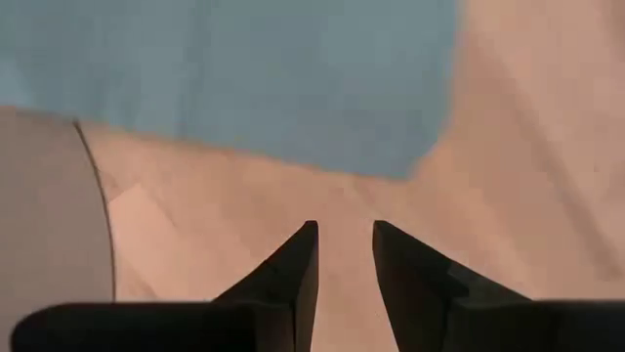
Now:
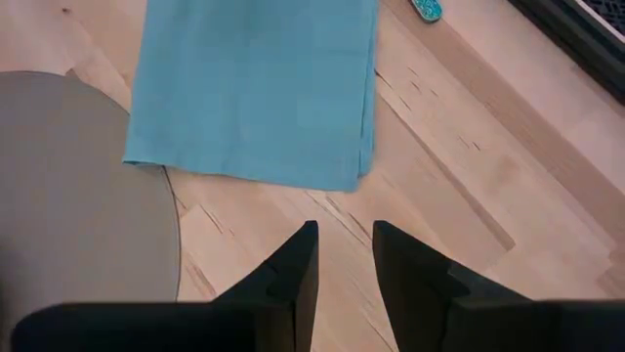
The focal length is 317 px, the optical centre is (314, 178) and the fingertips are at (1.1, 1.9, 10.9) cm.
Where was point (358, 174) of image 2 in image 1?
[422, 153]
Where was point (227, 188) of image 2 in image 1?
[188, 159]
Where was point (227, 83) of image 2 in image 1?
out of view
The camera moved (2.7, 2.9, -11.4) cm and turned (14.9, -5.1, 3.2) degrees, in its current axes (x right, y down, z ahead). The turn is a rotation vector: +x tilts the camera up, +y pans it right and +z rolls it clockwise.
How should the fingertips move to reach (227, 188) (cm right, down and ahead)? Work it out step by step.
Match in image 1: (188, 159)
Lens distortion: small
Corrected for the turn = (188, 159) rotated by (-14.9, 5.1, -3.2) degrees = (219, 248)
Parallax in y = 248 - 188 = 60 px
Pixels from centre = 248 - 178 = 70 px
Depth = (focal length * move down - pixels from centre * move ahead) / parallax = (317 * 2.9 - 70 * (-11.4)) / 60 = (919.3 - (-798)) / 60 = 1717.3 / 60 = 28.6 cm
Right of the camera = (x - centre x) * depth / focal length = (227 - 314) * 28.6 / 317 = -7.8 cm
Down from the camera = (y - centre y) * depth / focal length = (188 - 178) * 28.6 / 317 = 0.9 cm
Offset = (right, down, depth) - fingertips = (-7.8, 0.9, 28.6) - (1.1, 1.9, 10.9) = (-8.9, -1.0, 17.7) cm
Between the fingers? no
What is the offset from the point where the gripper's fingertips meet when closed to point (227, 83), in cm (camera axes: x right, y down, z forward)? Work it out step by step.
Match in image 1: out of view, so can't triangulate
Estimated depth ~ 29.8 cm
Right of the camera = (x - centre x) * depth / focal length = (227 - 314) * 29.8 / 317 = -8.2 cm
Down from the camera = (y - centre y) * depth / focal length = (83 - 178) * 29.8 / 317 = -8.9 cm
Offset = (right, down, depth) - fingertips = (-8.2, -8.9, 29.8) - (1.1, 1.9, 10.9) = (-9.3, -10.8, 18.9) cm
Between the fingers? no
